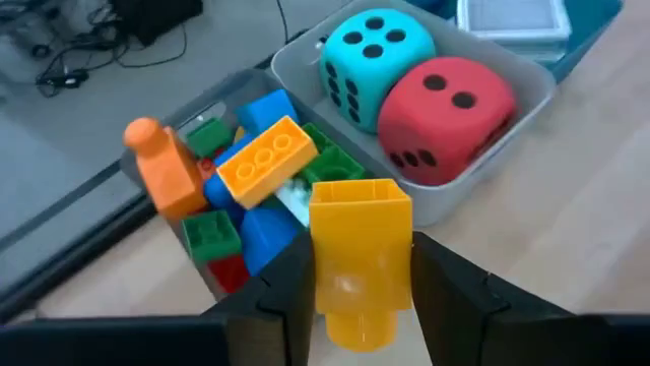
Query: Looking at this photo's reflection in a mirror, which side of the picture is the red die located at x=448, y=108 on, right or left?
Result: left
Query: If you cut out the red die located at x=448, y=108 and the yellow brick located at x=254, y=173 and pasted them in a row keeping their left-to-right order, which would be leftmost, the yellow brick located at x=254, y=173 or the red die located at x=448, y=108?
Result: the yellow brick
Query: Which side of the frame, right or left, would you cut away to lose the cyan die located at x=380, y=44 while keeping the green brick located at x=213, y=240?
Result: right
Query: When swapping the cyan die located at x=380, y=44 and the yellow brick located at x=254, y=173, which object travels toward the left of the frame: the yellow brick located at x=254, y=173 or the cyan die located at x=380, y=44?
Result: the cyan die
